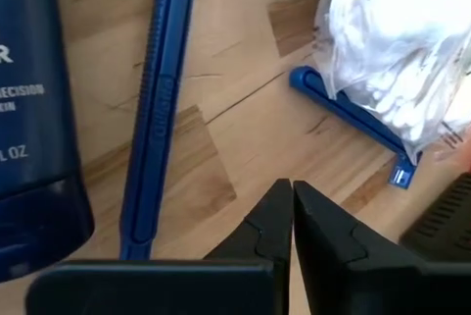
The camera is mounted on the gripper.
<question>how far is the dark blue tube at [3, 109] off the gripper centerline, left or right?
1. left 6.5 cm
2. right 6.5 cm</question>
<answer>1</answer>
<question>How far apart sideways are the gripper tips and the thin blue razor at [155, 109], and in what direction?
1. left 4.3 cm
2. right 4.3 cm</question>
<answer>1</answer>
